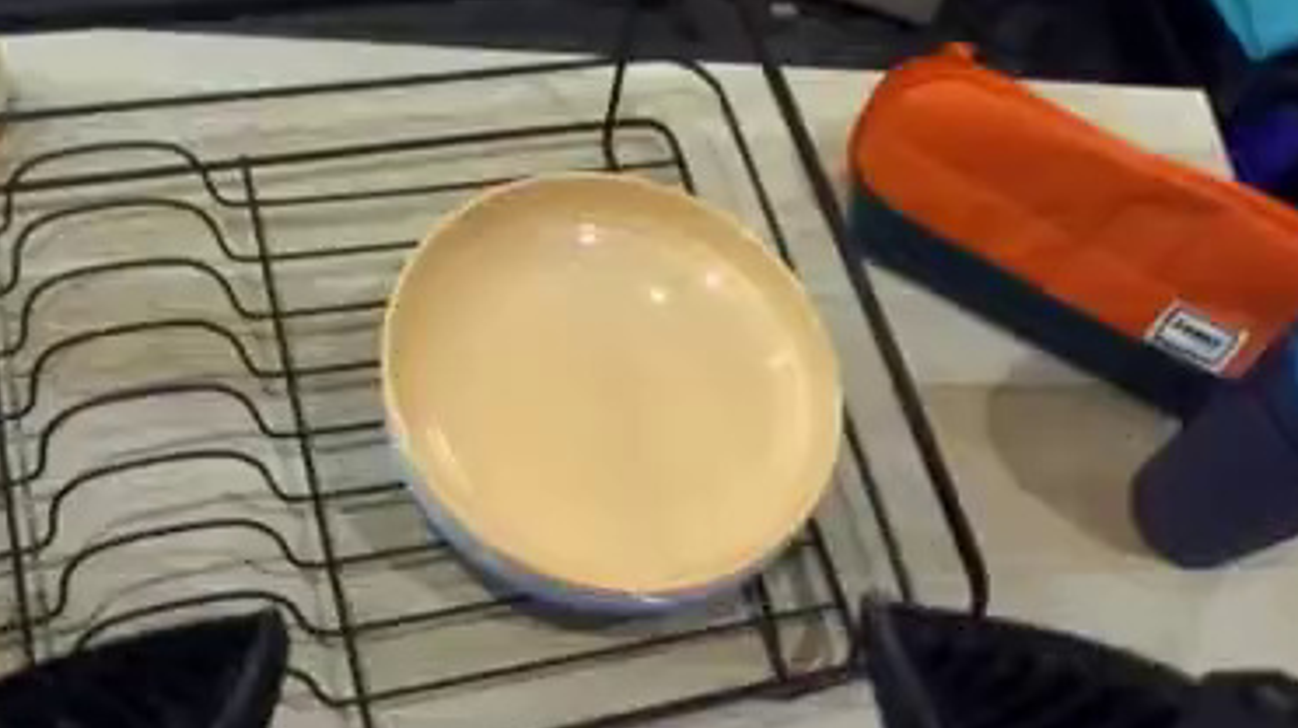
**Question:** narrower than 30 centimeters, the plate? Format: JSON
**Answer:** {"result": true}

